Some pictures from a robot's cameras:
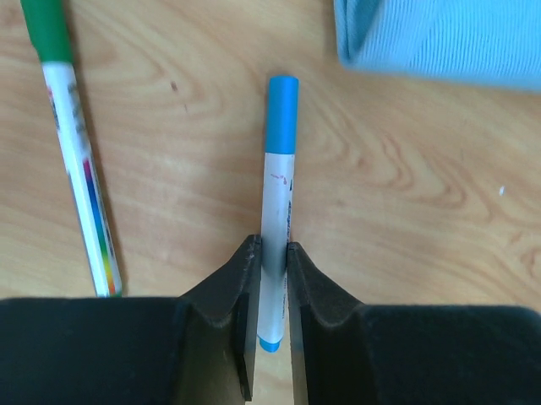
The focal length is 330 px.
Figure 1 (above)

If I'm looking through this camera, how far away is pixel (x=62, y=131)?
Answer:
I'd say 123mm.
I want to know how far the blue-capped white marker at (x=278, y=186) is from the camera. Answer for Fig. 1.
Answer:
Its depth is about 134mm.
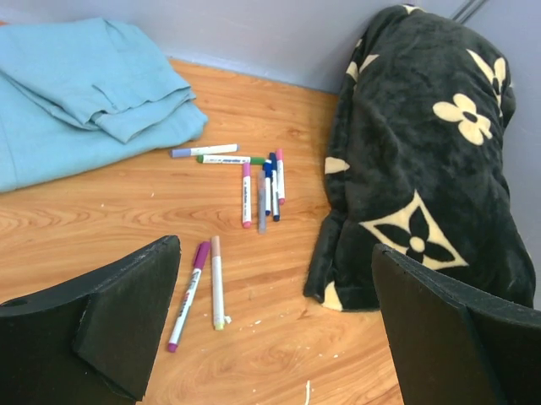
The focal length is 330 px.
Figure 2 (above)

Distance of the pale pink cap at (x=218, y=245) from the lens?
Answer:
Close to 444mm.
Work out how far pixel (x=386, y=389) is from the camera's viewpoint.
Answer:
471mm.
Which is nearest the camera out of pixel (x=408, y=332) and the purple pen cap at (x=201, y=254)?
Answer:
That would be pixel (x=408, y=332).
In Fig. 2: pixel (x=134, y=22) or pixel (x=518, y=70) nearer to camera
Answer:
Should be pixel (x=134, y=22).
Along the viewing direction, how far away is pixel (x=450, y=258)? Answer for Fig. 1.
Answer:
Depth: 166mm.
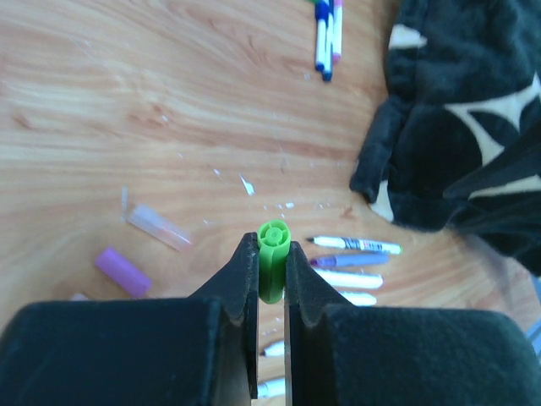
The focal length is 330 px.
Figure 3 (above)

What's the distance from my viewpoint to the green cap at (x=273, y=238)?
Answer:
Somewhere near 118mm.
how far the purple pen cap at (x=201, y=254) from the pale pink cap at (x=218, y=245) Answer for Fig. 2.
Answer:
approx 27mm
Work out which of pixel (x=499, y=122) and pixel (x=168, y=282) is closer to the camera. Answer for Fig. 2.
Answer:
pixel (x=168, y=282)
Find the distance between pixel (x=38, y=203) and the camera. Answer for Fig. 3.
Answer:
It's 168mm away.
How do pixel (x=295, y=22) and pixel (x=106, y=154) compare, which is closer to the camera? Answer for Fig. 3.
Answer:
Pretty sure it's pixel (x=106, y=154).
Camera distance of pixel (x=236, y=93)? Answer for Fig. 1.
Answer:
Pixel (x=236, y=93) sits about 137mm away.
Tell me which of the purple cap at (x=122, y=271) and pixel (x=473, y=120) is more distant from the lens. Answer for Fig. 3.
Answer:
Pixel (x=473, y=120) is further.
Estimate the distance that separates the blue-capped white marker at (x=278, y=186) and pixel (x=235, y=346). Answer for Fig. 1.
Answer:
I get 79mm.
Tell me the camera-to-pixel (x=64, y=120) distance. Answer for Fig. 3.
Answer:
Roughly 187mm from the viewpoint.
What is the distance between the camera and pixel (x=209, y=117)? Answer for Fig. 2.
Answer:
580mm from the camera.
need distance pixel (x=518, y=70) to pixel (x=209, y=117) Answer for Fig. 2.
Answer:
Roughly 693mm in a straight line.
